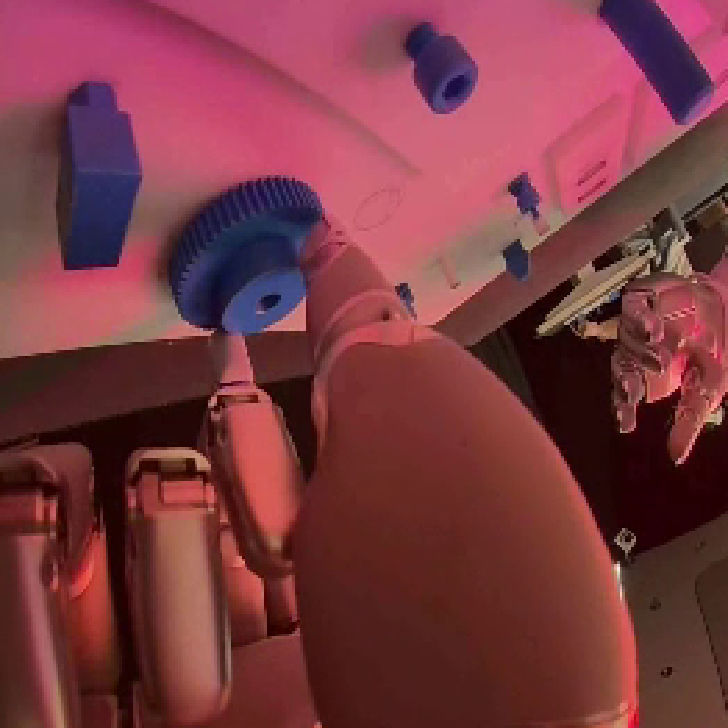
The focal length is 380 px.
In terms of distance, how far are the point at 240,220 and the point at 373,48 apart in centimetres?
5.4

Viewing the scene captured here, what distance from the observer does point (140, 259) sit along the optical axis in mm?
106

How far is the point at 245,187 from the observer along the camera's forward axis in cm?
10.6

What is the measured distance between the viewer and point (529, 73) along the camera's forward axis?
112mm

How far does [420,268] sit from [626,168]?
0.201m

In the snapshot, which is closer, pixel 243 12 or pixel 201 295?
pixel 243 12

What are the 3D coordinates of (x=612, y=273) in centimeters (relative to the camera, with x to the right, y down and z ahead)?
(102.0, -31.3, 135.9)

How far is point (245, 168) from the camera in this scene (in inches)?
4.02

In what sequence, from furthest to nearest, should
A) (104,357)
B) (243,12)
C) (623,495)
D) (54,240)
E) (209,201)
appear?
(623,495) > (104,357) > (209,201) > (54,240) > (243,12)

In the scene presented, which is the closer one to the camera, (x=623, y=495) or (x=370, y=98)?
(x=370, y=98)

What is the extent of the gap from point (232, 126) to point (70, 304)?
73 mm

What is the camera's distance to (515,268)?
0.980 feet

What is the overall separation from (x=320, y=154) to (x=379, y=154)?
2.4 cm

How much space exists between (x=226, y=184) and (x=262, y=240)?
0.018m

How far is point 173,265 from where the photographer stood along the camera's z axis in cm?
11.2

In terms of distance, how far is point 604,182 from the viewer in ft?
0.806

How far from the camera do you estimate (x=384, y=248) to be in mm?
194

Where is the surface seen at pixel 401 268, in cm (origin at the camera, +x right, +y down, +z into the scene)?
(2.3, -4.7, 22.9)

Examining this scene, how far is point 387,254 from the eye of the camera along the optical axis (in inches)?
7.92

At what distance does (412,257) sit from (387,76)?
13.9 cm

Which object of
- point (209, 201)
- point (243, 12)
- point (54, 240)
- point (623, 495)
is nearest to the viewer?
point (243, 12)

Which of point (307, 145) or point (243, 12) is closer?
point (243, 12)

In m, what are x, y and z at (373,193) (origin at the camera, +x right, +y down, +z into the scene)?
(0.005, -0.055, 0.147)
